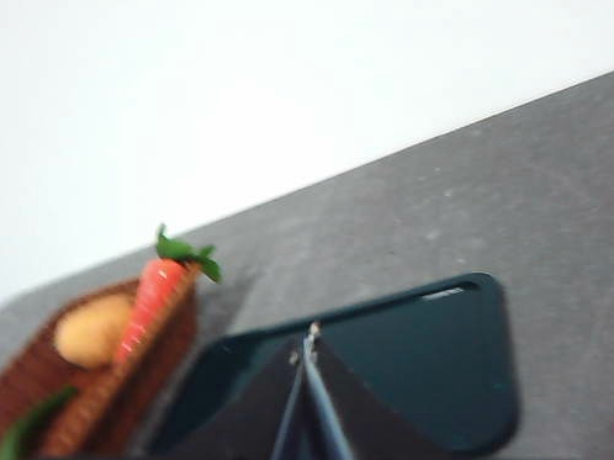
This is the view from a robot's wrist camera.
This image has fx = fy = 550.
In this image, how far are the gripper's fingertips from the basket at pixel (95, 423)?
1) 65.5 centimeters 2) 30.9 centimeters 3) 293.9 centimeters 4) 138.8 centimeters
2
